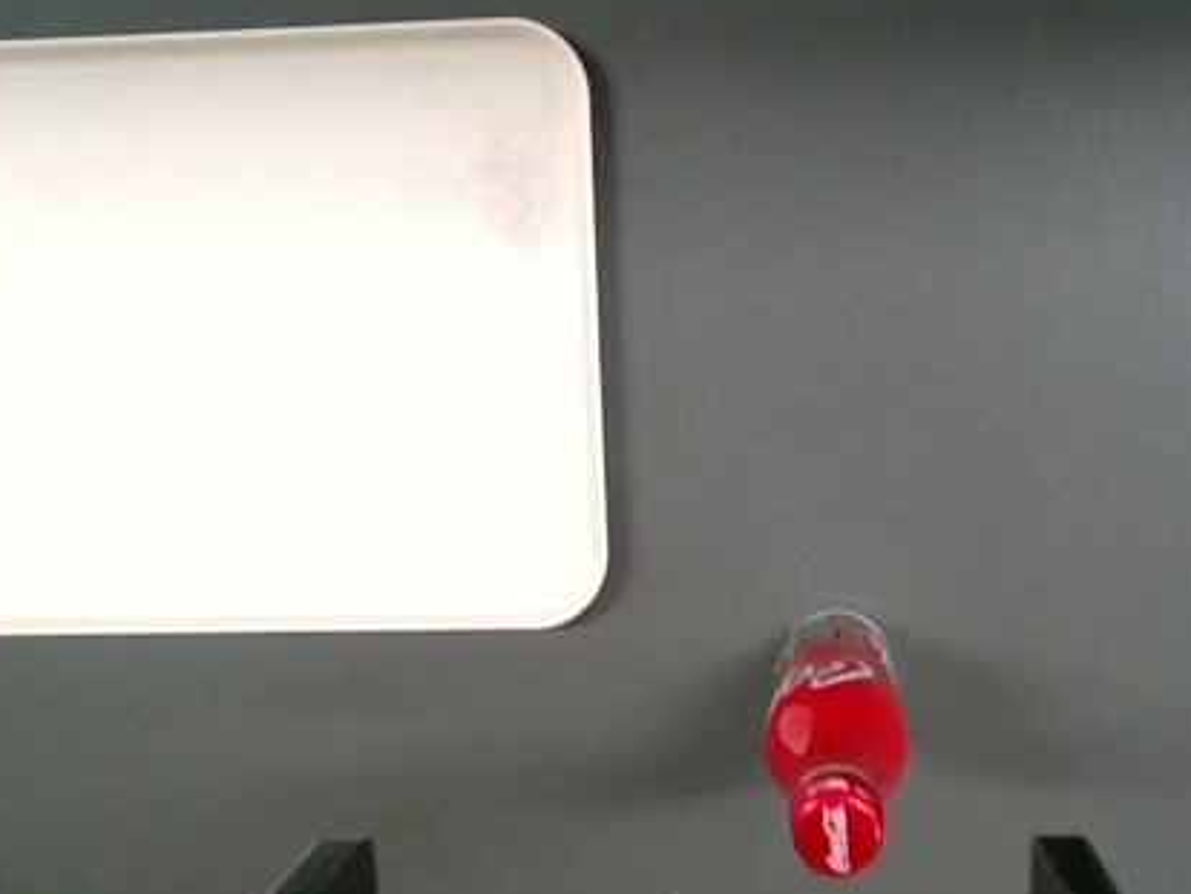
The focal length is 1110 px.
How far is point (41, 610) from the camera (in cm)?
51.5
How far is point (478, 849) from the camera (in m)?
0.518
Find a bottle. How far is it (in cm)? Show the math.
Pixel: (835, 737)
Edges: (765, 757), (903, 730)
Apparent size = √((903 - 765)² + (757 - 730)²) = 141 px
Real size ≈ 4.9 cm
Distance = focal length × real size / apparent size = 1110 × 4.9 / 141 = 38.6 cm
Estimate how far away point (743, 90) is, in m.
0.479
